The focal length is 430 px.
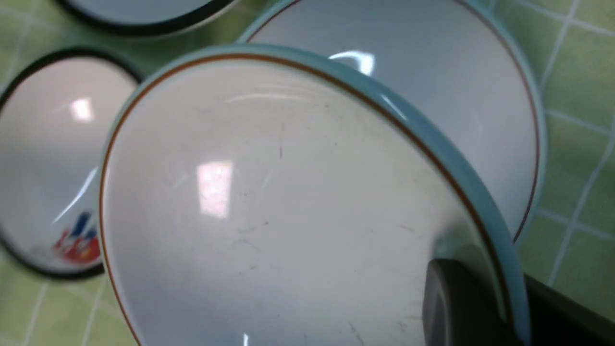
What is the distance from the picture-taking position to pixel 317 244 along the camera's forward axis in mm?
139

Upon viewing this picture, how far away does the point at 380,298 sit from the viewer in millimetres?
132

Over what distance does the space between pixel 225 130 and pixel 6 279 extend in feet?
0.792

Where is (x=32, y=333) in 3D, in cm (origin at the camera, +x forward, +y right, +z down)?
(28.0, -17.8, 10.0)

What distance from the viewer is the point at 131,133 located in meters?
0.144

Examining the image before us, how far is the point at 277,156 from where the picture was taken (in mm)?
136

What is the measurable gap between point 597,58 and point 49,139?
293 millimetres

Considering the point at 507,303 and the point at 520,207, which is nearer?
the point at 507,303

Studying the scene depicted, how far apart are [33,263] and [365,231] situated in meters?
0.186

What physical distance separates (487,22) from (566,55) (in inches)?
1.73

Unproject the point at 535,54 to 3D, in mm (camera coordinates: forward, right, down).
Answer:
(221, 115, -63)

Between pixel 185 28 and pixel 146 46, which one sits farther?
pixel 146 46

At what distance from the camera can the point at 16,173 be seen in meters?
0.239

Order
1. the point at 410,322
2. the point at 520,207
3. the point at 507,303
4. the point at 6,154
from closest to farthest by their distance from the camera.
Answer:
the point at 507,303
the point at 410,322
the point at 520,207
the point at 6,154

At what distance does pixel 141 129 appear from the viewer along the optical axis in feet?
0.468

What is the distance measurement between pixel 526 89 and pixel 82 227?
24.2cm

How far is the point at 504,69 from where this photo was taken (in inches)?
8.41

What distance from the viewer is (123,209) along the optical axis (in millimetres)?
154

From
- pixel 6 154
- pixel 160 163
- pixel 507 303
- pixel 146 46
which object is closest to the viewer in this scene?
pixel 507 303

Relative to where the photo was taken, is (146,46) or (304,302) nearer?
(304,302)

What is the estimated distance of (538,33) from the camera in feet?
0.727

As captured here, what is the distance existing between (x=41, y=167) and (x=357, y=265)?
0.202 meters

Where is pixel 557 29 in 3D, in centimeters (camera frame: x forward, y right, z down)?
(22.0, 12.5, -7.5)
